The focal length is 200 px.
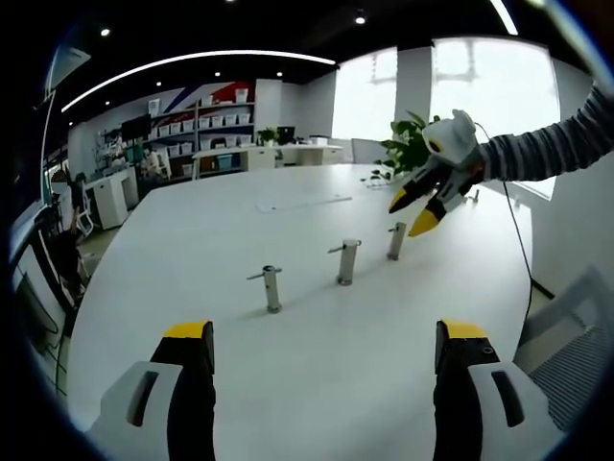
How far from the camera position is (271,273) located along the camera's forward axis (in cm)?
20.3

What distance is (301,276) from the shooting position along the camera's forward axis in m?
0.293

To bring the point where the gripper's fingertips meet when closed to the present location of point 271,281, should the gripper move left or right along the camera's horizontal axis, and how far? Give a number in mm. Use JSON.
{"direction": "left", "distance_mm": 54}

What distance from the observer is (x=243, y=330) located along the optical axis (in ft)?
0.652

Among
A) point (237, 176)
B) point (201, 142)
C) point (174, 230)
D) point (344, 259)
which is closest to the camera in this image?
point (344, 259)

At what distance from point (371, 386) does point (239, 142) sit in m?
5.436

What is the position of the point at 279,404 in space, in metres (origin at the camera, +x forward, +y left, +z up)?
(0.128, 0.034, -0.148)

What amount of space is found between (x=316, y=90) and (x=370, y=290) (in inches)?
226.59

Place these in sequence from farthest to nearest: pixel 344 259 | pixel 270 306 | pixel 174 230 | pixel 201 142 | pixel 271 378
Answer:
1. pixel 201 142
2. pixel 174 230
3. pixel 344 259
4. pixel 270 306
5. pixel 271 378

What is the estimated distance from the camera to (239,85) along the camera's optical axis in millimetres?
4124

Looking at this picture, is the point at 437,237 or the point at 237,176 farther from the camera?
the point at 237,176

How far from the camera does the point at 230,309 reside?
0.224 m

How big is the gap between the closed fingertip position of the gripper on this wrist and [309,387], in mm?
88

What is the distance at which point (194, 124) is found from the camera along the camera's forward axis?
3775 mm

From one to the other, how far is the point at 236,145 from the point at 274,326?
5.283 m

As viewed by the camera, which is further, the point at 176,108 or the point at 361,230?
the point at 176,108

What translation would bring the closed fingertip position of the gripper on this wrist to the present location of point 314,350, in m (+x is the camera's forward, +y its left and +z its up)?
(0.070, 0.009, -0.060)

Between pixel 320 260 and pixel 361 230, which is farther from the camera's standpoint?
pixel 361 230

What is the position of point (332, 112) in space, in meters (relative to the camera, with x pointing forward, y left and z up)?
(4.131, -0.312, 2.854)

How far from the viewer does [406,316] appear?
0.741ft

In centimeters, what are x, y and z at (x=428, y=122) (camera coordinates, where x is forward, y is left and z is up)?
(214.9, -148.0, 152.2)

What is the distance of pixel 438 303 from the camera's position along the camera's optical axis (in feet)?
0.792

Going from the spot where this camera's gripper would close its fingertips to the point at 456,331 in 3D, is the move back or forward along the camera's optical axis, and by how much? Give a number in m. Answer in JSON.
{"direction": "back", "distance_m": 0.035}

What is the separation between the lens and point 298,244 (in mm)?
371

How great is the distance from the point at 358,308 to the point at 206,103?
224.23 inches

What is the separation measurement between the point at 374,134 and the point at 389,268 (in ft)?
11.737

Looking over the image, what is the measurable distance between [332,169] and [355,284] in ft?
3.076
